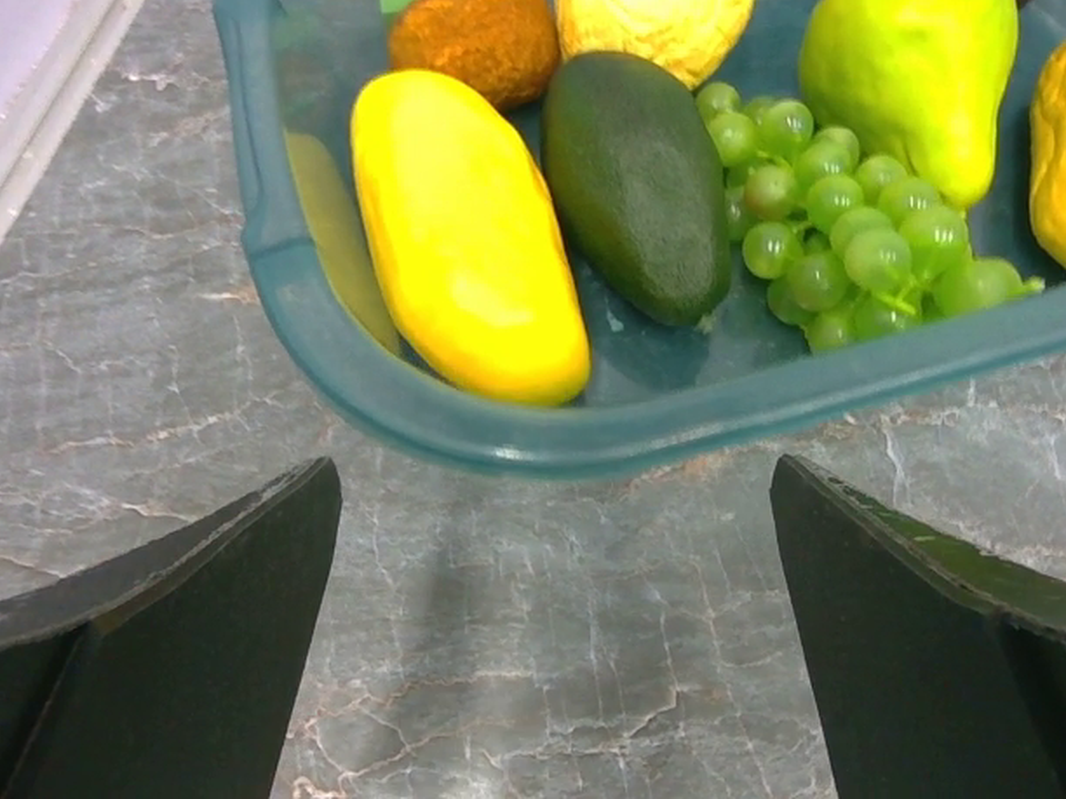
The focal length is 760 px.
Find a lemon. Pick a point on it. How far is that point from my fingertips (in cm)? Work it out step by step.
Where the fingertips would meet: at (555, 477), depth ≈ 14.9 cm
Lemon: at (654, 11), depth ≈ 25.6 cm
Ahead = object depth − fingertip depth = 25.6 − 14.9 = 10.7 cm
Right of the fingertips ≈ 3.2 cm
Down from the fingertips ≈ -14.6 cm
Total distance = √(ahead² + right² + down²) = √(10.7² + 3.2² + (-14.6)²) = 18.4 cm
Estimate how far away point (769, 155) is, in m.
0.265
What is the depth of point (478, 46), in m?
0.268
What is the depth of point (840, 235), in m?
0.226
